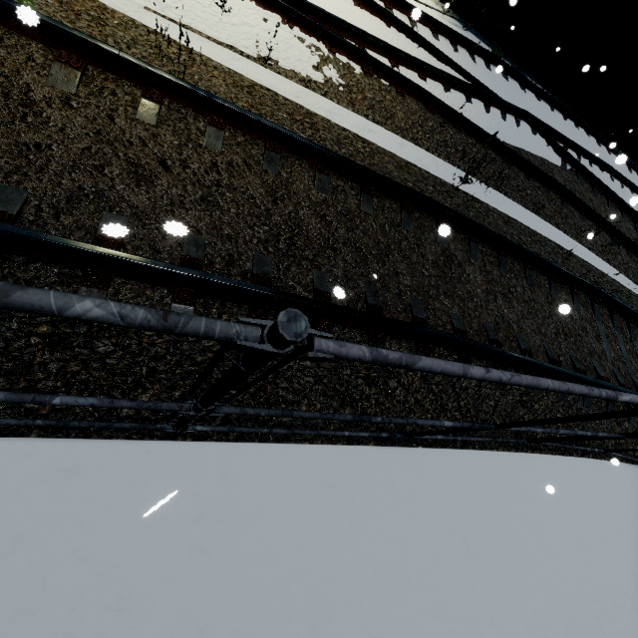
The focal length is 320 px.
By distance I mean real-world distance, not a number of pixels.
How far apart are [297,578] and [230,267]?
2533 millimetres

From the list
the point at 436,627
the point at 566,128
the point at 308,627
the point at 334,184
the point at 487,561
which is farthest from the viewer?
the point at 566,128

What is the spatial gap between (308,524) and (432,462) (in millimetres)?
1496

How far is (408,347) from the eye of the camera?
3557mm

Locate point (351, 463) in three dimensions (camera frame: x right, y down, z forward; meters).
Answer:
(0.29, 1.30, 2.89)

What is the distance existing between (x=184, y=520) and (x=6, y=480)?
105cm

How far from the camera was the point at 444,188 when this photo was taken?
5.45 m

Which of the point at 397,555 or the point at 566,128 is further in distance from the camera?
the point at 566,128

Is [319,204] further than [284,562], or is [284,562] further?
[319,204]

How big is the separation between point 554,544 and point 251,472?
374cm

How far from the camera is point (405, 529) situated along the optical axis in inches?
114

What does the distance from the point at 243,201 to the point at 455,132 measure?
527cm

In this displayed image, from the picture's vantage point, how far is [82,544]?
191 cm

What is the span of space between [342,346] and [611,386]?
20.7 feet

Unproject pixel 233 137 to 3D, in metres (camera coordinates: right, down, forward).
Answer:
(-0.94, -2.00, 3.50)

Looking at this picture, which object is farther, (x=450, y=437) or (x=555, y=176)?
(x=555, y=176)

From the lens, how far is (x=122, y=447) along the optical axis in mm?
2166

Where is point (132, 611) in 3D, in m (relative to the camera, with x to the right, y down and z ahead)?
(-1.12, 1.75, 1.90)

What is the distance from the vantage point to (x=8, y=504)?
5.99 feet

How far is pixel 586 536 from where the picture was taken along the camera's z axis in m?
4.00

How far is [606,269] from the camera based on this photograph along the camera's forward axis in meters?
7.99

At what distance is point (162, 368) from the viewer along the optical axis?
93.5 inches

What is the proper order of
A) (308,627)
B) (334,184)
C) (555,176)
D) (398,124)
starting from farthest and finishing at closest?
(555,176)
(398,124)
(334,184)
(308,627)
